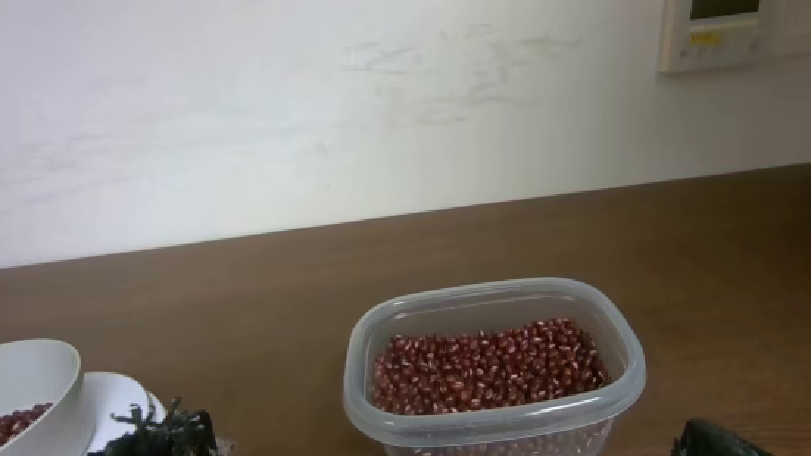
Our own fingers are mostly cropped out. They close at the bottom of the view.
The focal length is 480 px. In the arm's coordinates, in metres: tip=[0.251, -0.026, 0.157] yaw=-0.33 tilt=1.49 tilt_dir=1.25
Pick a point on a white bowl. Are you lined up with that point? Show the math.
White bowl: at (31, 367)
Where the gripper would land if it went straight down: below the image
Offset right in the image ≈ -0.275 m
Offset up in the image ≈ 0.158 m
Image right, in the arm's axes = (cos(yaw), sin(yaw)) = (cos(-0.33), sin(-0.33)) = (0.946, -0.324)
Image up, in the arm's axes = (-sin(yaw), cos(yaw)) = (0.324, 0.946)
Move = offset right × image right + offset up × image up = -0.275 × (0.946, -0.324) + 0.158 × (0.324, 0.946) = (-0.209, 0.239) m
Target = tip + move = (0.251, -0.026) + (-0.209, 0.239) = (0.042, 0.213) m
Length of the move = √((-0.209)² + 0.239²) = 0.317 m
Lined up (within 0.02 m)? 0.317 ≥ 0.02, so no
